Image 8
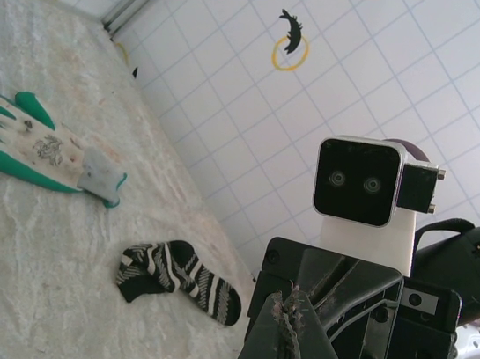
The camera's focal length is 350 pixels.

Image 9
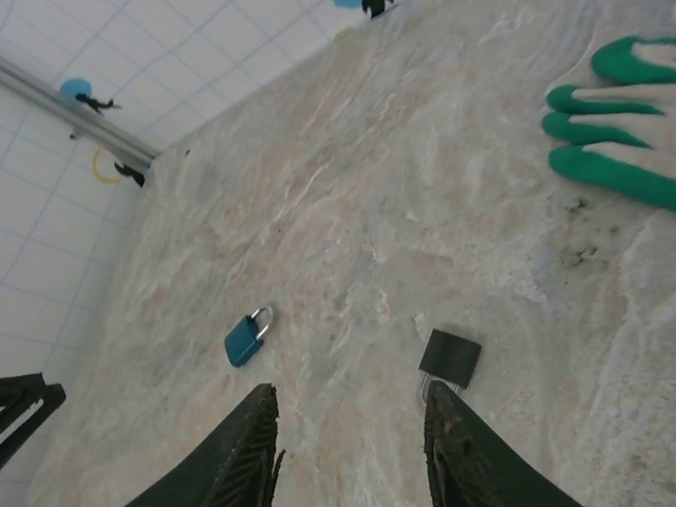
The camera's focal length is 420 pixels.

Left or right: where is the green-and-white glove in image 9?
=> right
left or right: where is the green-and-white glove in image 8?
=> left
